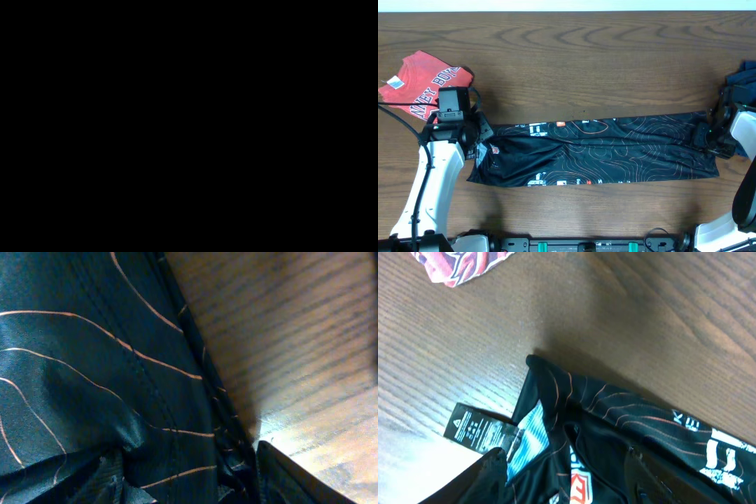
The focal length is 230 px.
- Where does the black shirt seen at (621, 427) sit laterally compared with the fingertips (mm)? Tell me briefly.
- Should be 46 millimetres to the right.
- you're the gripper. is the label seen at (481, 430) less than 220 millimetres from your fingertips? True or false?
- True.
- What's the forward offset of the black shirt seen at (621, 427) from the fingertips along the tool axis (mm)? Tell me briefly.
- Roughly 82 millimetres.
